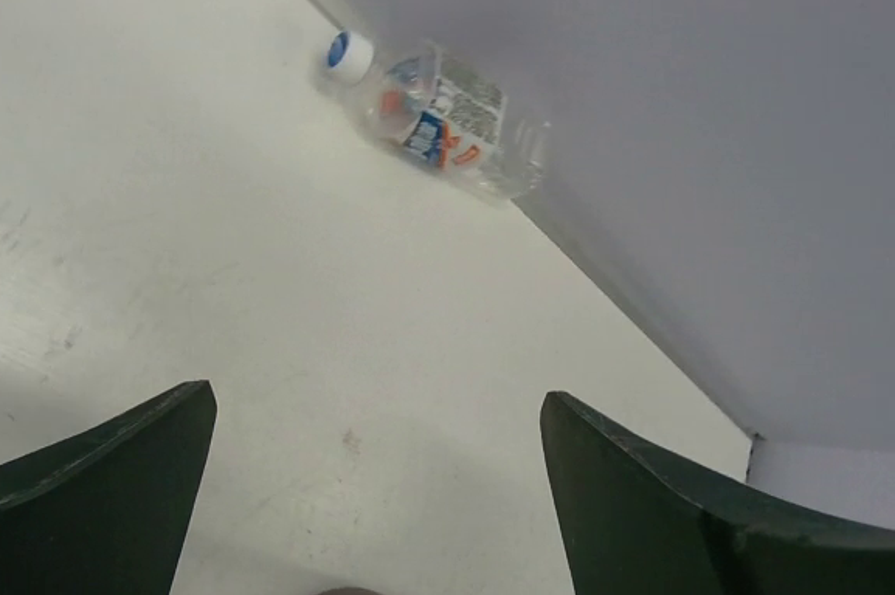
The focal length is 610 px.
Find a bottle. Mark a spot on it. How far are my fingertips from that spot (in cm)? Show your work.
Where the fingertips would meet: at (374, 399), depth ≈ 14.9 cm
Bottle: at (421, 101), depth ≈ 40.8 cm
Ahead = object depth − fingertip depth = 40.8 − 14.9 = 25.9 cm
Right of the fingertips ≈ 2.2 cm
Down from the fingertips ≈ -17.0 cm
Straight-line distance = √(ahead² + right² + down²) = √(25.9² + 2.2² + (-17.0)²) = 31.1 cm
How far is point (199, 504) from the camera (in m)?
0.36
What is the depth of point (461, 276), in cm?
50.8
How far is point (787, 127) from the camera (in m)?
0.41
